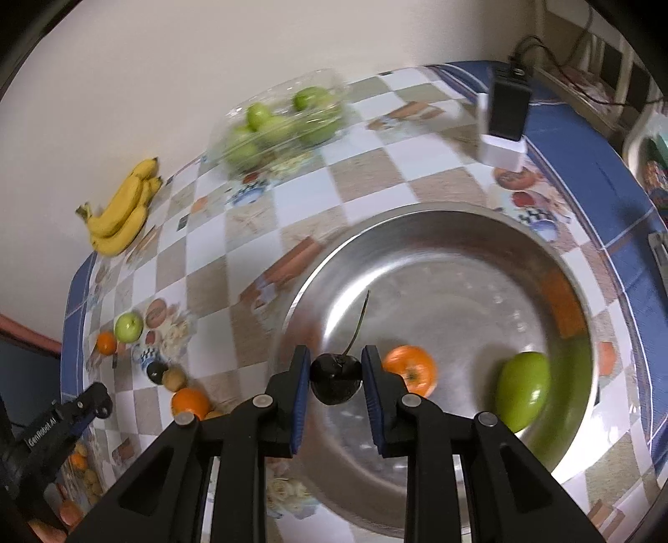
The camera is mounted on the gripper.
d(point x=340, y=270, point x=438, y=224) (centimeters): 8.3
3D distance between point x=169, y=188 and point x=506, y=398 (centimeters): 55.1
viewer distance to point x=169, y=188 (centimeters): 38.3
point x=323, y=81 z-depth (centimeters): 28.3
